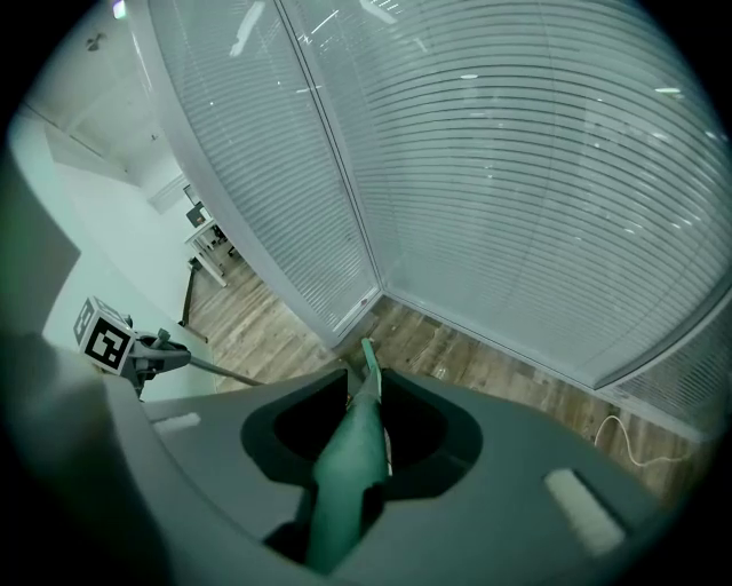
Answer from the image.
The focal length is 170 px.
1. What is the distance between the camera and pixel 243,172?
0.383 m
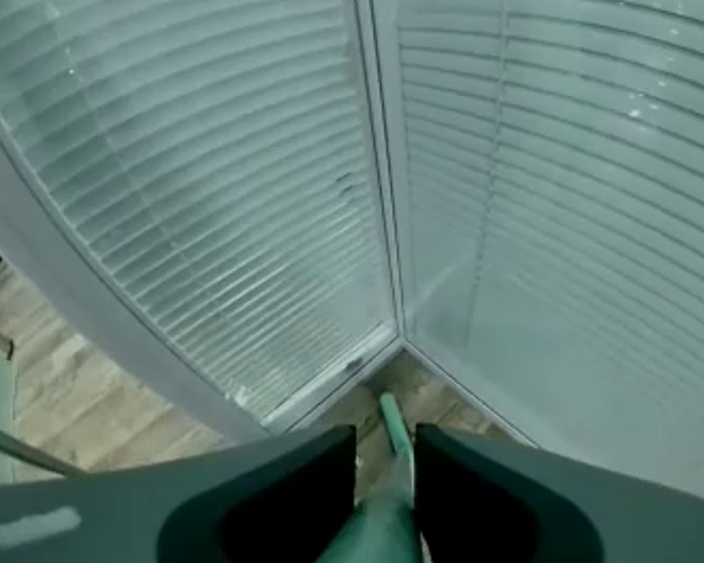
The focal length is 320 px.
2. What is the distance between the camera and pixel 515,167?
0.327 m
